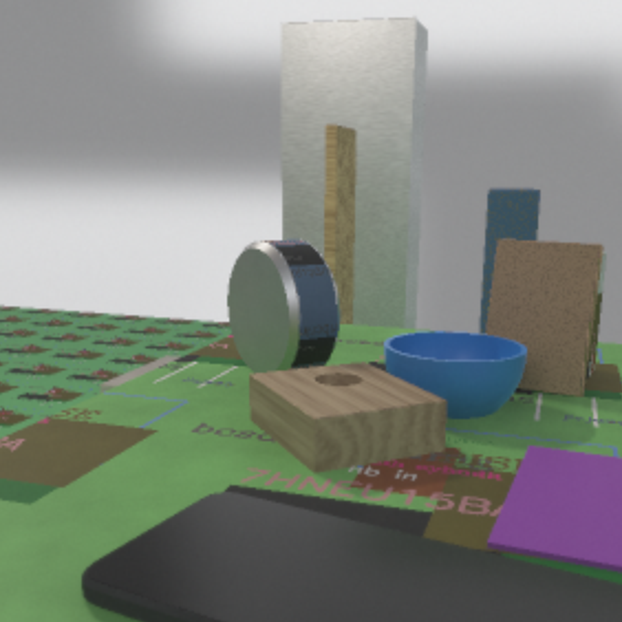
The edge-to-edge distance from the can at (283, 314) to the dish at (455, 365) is 0.032 m.
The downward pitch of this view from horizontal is 10 degrees.
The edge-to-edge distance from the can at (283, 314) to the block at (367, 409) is 0.032 m.
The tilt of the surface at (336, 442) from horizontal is 90 degrees.
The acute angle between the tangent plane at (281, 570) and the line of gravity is 90 degrees.
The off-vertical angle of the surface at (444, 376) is 7 degrees.
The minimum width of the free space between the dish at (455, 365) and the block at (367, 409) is 0.007 m.
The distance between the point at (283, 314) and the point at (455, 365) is 0.108 m.
